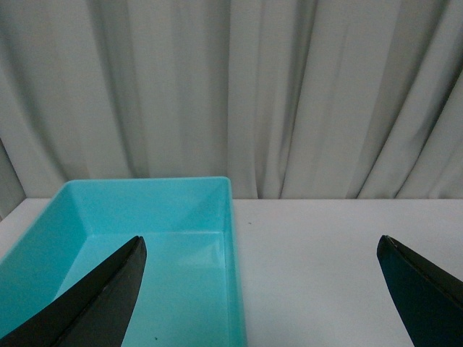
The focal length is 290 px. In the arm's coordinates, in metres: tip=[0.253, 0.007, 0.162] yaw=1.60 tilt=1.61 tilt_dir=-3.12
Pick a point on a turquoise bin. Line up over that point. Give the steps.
Turquoise bin: at (217, 210)
Going straight down, the gripper lands: below the image
Offset right in the image ≈ -0.024 m
Offset up in the image ≈ 0.306 m
Image right, in the arm's axes = (cos(yaw), sin(yaw)) = (cos(1.60), sin(1.60)) = (-0.029, 1.000)
Image up, in the arm's axes = (-sin(yaw), cos(yaw)) = (-1.000, -0.029)
Move = offset right * image right + offset up * image up = -0.024 * (-0.029, 1.000) + 0.306 * (-1.000, -0.029) = (-0.305, -0.033) m
Goal = tip + move = (0.253, 0.007) + (-0.305, -0.033) = (-0.052, -0.026) m
Length of the move = sqrt((-0.305)^2 + (-0.033)^2) = 0.307 m
Lined up before moving (within 0.02 m)? 0.307 >= 0.02, so no
